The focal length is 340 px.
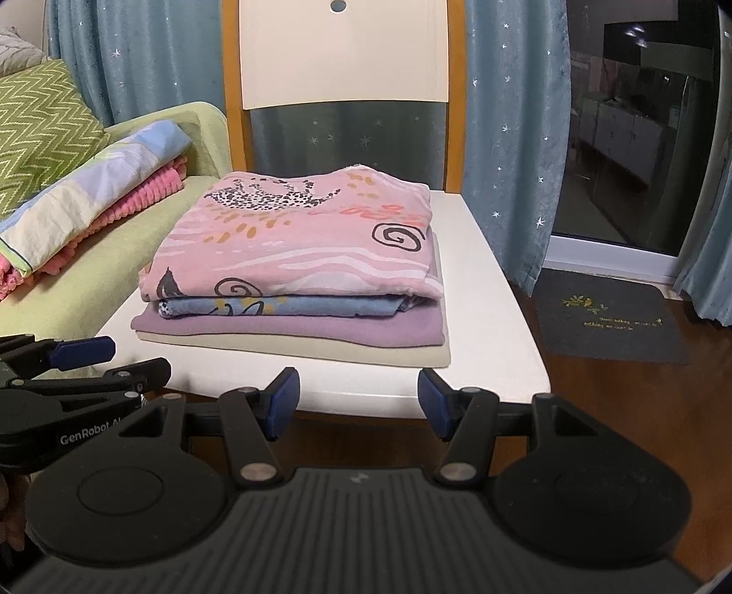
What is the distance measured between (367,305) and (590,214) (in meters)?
1.212

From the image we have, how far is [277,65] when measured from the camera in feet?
1.405

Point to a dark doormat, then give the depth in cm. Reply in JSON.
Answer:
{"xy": [609, 320], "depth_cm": 80.7}

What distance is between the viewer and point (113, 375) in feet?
0.465

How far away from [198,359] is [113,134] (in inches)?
29.99

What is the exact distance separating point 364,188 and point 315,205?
0.173 ft

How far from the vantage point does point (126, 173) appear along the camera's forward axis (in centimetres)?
47.9

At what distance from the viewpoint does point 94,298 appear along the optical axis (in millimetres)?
382

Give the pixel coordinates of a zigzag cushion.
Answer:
(41, 128)

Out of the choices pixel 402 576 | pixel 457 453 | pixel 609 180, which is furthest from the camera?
pixel 609 180

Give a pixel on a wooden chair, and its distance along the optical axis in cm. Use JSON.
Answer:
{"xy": [494, 293], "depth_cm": 29.3}

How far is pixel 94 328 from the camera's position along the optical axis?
0.377 metres

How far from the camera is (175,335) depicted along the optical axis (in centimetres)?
24.7

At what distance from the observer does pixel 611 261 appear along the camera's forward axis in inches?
38.41

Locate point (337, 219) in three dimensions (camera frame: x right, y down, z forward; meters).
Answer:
(-0.016, -0.054, 0.254)

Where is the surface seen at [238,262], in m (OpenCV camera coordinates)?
(-0.084, -0.020, 0.228)

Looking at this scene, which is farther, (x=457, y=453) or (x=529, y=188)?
(x=529, y=188)

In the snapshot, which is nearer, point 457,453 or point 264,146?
point 457,453

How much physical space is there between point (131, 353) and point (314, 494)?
27.0 centimetres

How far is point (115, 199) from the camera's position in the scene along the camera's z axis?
0.460m
